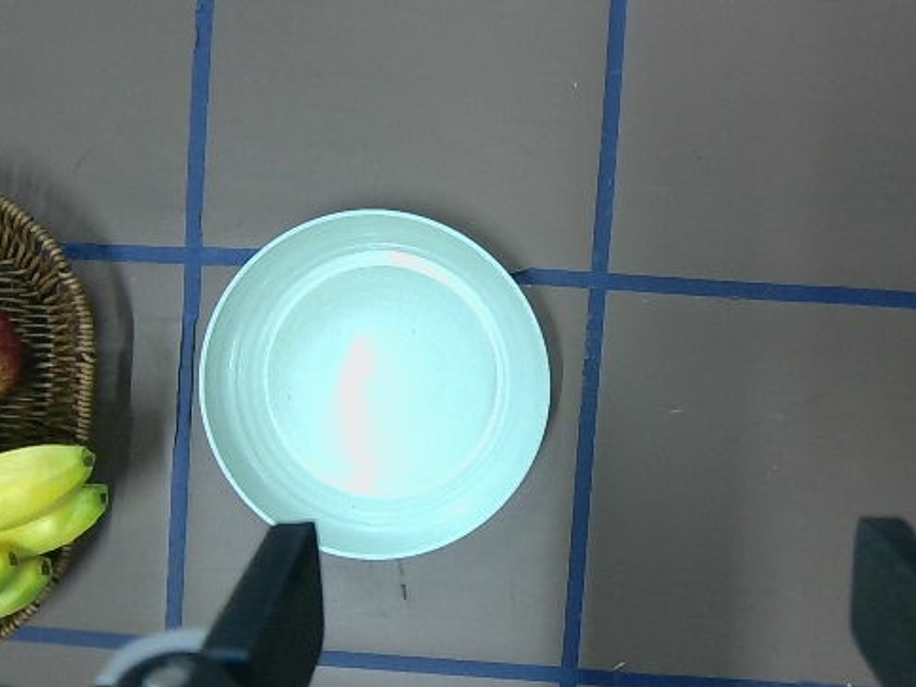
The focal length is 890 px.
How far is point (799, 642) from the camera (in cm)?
52.9
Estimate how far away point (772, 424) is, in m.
0.523
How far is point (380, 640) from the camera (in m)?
0.534
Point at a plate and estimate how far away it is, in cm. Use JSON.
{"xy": [374, 365], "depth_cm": 51.9}
